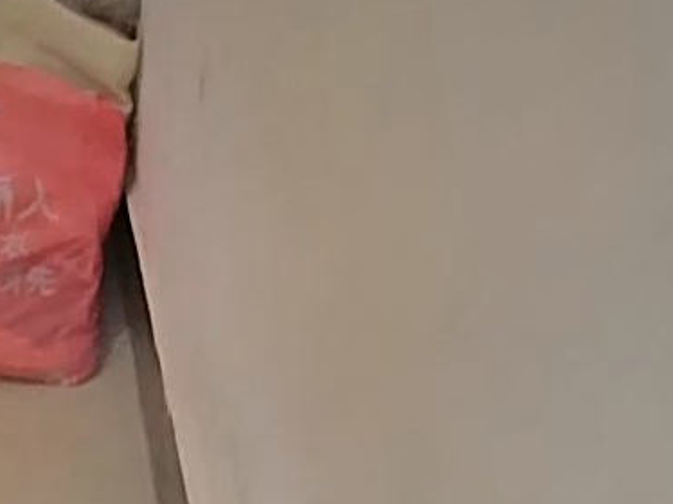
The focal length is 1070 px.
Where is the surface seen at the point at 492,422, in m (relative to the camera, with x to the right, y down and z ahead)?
(0.141, 0.154, 0.976)

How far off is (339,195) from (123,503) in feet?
1.148

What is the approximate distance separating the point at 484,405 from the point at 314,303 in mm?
194

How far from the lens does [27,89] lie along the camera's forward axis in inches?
37.68

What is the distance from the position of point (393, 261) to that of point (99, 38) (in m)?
0.356

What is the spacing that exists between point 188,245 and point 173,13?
0.797 ft

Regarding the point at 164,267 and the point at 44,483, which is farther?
the point at 164,267

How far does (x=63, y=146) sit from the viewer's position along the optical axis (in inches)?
39.75

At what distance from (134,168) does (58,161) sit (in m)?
0.092

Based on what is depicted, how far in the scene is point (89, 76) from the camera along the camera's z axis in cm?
106.6

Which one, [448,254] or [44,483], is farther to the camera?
[448,254]

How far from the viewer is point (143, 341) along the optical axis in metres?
1.041

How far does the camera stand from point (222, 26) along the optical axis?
1125mm

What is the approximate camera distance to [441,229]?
1.023 metres

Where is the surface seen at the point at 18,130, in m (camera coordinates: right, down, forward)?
(-0.293, -0.112, 0.978)

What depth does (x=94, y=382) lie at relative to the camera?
3.368 ft

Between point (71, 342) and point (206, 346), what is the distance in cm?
16.5

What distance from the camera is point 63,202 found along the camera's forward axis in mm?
1019

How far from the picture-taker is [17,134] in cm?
97.7

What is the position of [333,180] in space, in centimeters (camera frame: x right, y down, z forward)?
(-0.3, -6.7, 102.2)

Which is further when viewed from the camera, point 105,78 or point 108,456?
point 105,78
